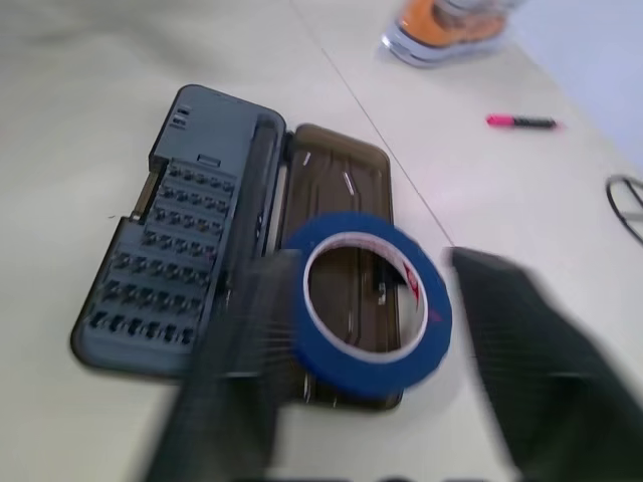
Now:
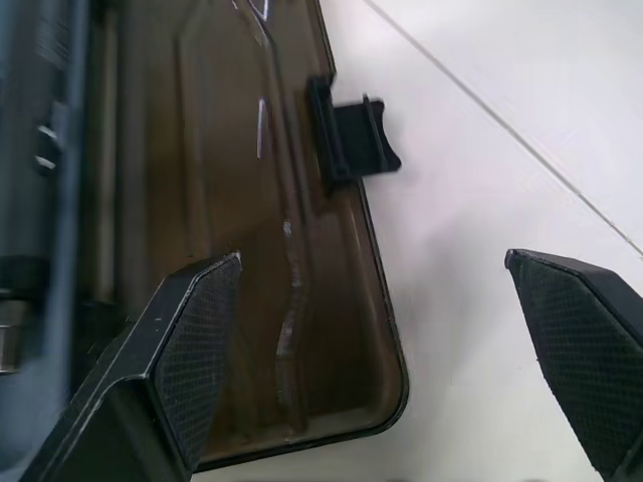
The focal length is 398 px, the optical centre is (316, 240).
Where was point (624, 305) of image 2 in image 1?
on the gripper
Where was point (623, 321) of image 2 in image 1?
on the gripper
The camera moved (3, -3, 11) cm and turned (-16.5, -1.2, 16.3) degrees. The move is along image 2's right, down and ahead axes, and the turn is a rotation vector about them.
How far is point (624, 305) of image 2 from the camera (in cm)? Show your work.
In image 1: it moves with the camera, so can't triangulate
Depth ≈ 6.7 cm
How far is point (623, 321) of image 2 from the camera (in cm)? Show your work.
In image 1: it moves with the camera, so can't triangulate
Depth ≈ 6.3 cm
